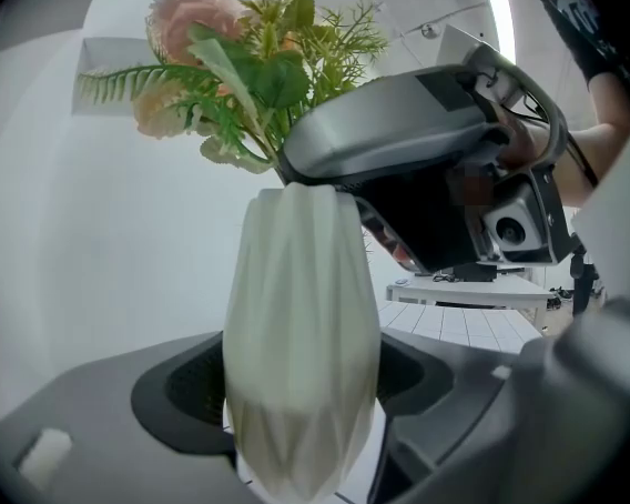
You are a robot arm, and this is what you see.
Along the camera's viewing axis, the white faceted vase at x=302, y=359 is 2.6 inches out.
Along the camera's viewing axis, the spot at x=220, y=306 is 15.7 inches out.
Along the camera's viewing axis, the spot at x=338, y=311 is 2.9 inches out.
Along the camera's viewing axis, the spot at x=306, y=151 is 2.1 inches out.
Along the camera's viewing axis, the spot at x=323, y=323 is 2.8 inches out.
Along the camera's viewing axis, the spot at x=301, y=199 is 3.1 inches out.
